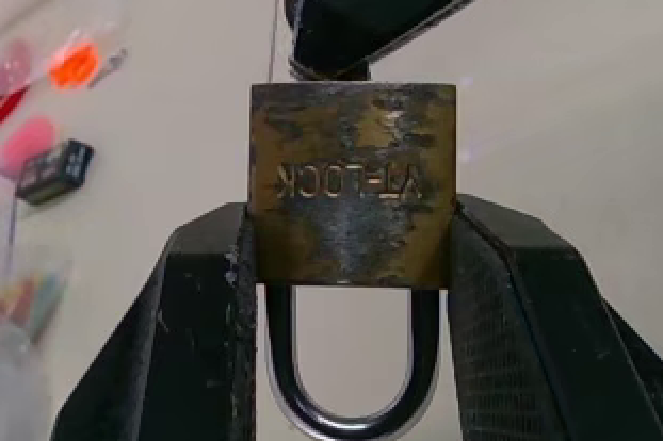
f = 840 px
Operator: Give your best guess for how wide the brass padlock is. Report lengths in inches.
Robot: 1.0 inches
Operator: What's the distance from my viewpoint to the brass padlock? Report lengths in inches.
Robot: 4.0 inches
